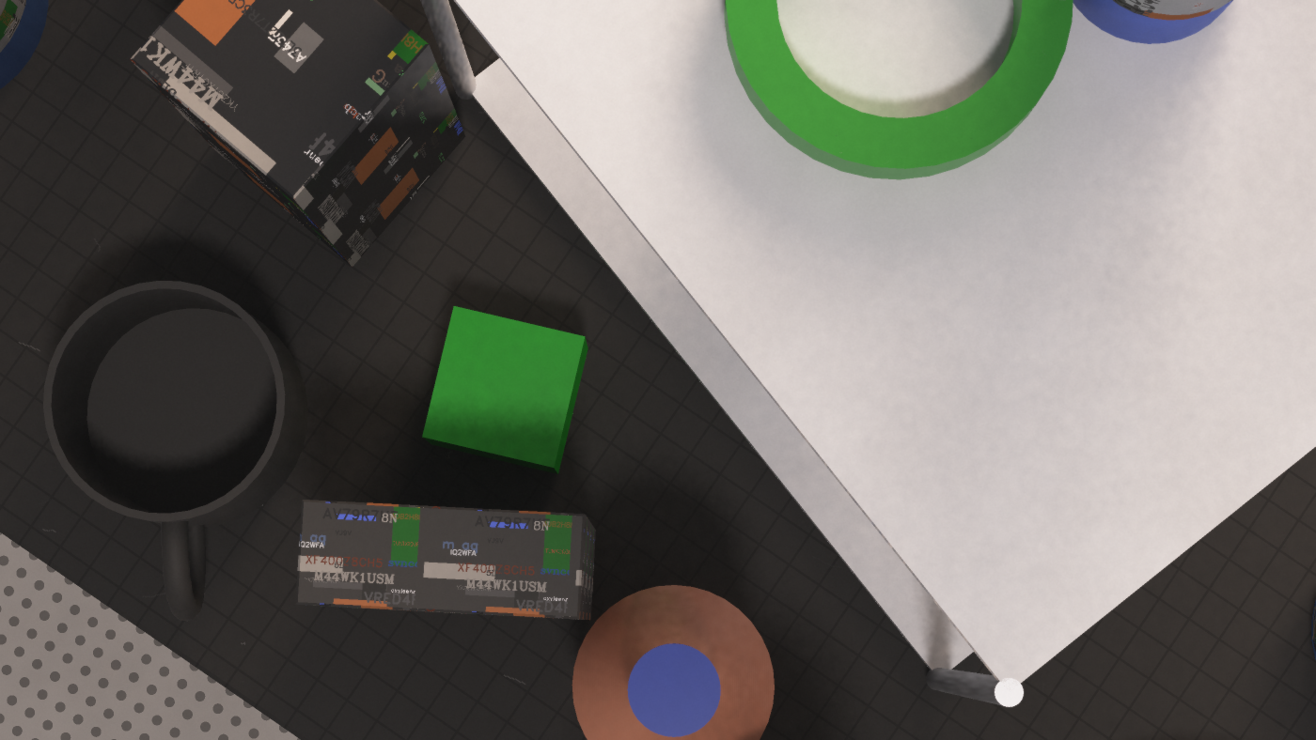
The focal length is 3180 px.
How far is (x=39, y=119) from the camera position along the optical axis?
4.146 feet

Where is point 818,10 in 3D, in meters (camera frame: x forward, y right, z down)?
(1.006, 0.051, -0.114)

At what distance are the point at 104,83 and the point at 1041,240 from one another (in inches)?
17.24

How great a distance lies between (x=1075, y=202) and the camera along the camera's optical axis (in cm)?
100.1

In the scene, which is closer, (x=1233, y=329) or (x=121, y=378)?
(x=1233, y=329)

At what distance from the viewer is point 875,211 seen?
1.001 meters

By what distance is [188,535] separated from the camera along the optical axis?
1.227 metres

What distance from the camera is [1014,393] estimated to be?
0.996 meters

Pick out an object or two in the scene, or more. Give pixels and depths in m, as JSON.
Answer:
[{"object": "cube", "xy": [506, 390], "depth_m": 1.203}, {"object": "box", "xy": [446, 560], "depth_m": 1.071}]

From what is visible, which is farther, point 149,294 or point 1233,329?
point 149,294

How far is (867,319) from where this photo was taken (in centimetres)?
99.8

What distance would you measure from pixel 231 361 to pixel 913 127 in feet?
1.230

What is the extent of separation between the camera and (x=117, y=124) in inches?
49.75

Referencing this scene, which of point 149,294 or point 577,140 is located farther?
point 149,294

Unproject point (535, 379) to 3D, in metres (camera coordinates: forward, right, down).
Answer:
(1.204, -0.046, 0.004)

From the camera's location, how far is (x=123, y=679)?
6.172 ft

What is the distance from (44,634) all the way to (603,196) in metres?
0.752

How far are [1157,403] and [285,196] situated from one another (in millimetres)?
314
